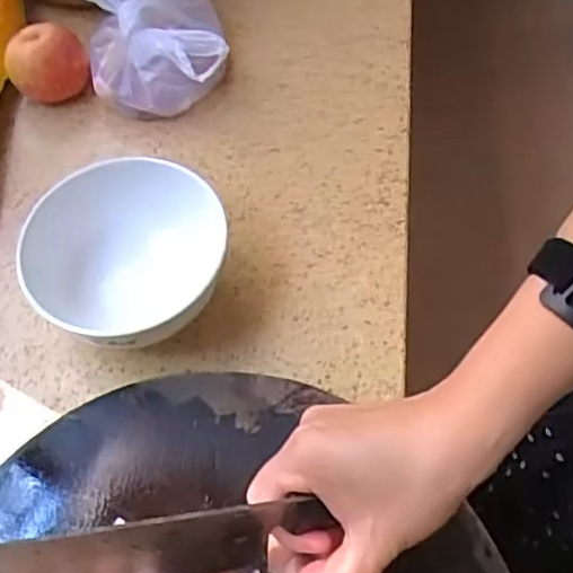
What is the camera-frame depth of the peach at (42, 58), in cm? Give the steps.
Edge pixels: (4, 63), (90, 63)
Physical size across the line of sight ≈ 8.6 cm
Apparent size = 90 − 4 = 86 px
Focal length ≈ 700 px
Distance from the camera = focal length × physical size / apparent size = 700 × 8.6 / 86 = 70.0 cm
